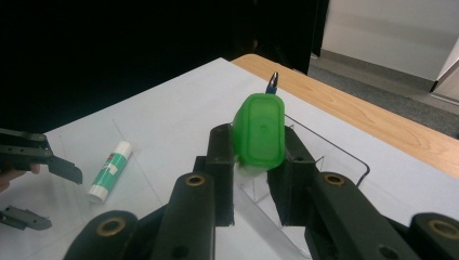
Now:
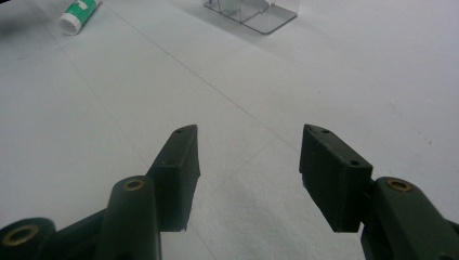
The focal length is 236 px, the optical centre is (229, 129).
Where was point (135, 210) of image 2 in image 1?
on the gripper
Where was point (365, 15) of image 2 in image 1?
hidden
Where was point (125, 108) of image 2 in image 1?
out of view
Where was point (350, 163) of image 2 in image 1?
on the gripper
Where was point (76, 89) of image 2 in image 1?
out of view
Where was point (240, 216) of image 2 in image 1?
out of view
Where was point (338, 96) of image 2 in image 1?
out of view
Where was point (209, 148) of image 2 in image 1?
out of view
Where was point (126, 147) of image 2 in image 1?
out of view
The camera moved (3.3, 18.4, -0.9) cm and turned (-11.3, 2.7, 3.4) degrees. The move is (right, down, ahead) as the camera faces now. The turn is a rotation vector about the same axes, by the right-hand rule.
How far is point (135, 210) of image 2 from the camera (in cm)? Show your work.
Same point in image 1: it moves with the camera, so can't triangulate
Estimated depth ≈ 5.8 cm
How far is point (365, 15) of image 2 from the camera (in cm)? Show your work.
Same point in image 1: hidden, so can't triangulate
Estimated depth ≈ 27.0 cm
